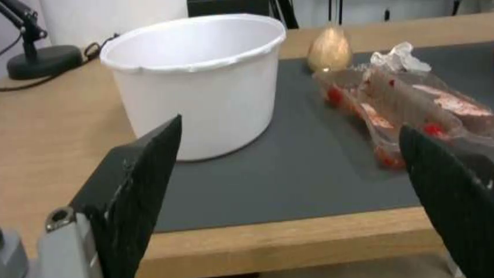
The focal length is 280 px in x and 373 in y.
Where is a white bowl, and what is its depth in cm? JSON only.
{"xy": [207, 69], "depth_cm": 27.2}
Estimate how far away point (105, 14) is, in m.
0.82
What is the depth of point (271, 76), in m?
0.34
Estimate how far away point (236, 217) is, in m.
0.26
